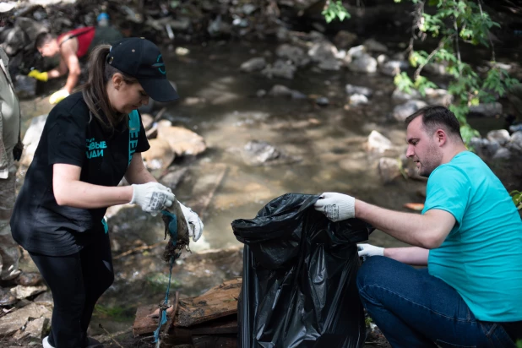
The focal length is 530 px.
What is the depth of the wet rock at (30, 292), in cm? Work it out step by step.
Endpoints: (9, 290), (46, 290)
Actual span ~ 23.4 cm
Apparent span = 46 - 9 = 37 px
Depth = focal length * actual span / apparent span = 530 * 23.4 / 37 = 335.2 cm
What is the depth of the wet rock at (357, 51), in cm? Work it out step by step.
Endpoints: (347, 54), (366, 48)
Actual span ~ 36.3 cm
Apparent span = sqrt((366 - 347)**2 + (54 - 48)**2) = 20 px
Depth = focal length * actual span / apparent span = 530 * 36.3 / 20 = 962.0 cm
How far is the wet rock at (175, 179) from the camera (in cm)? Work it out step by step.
Endpoints: (185, 167), (168, 187)
Actual span ~ 26.3 cm
Apparent span = sqrt((185 - 168)**2 + (187 - 167)**2) = 26 px
Depth = focal length * actual span / apparent span = 530 * 26.3 / 26 = 536.1 cm
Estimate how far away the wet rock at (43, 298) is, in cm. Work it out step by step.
Endpoints: (33, 300), (53, 300)
Actual span ~ 12.7 cm
Apparent span = 53 - 33 = 20 px
Depth = focal length * actual span / apparent span = 530 * 12.7 / 20 = 336.6 cm
